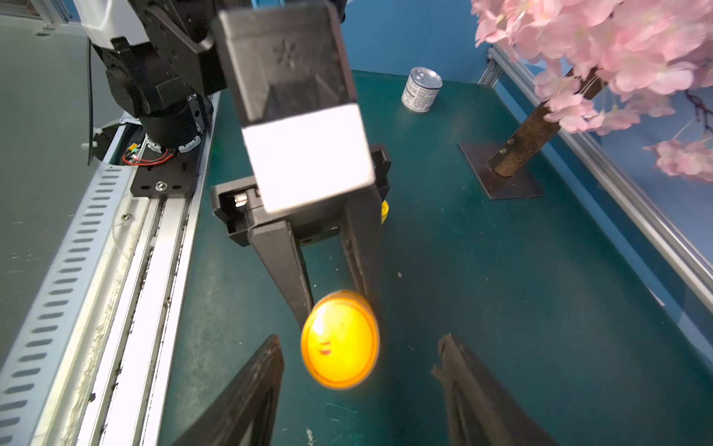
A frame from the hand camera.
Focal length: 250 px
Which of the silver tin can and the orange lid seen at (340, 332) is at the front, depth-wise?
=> the orange lid
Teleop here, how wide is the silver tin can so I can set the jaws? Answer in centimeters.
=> 7.2 cm
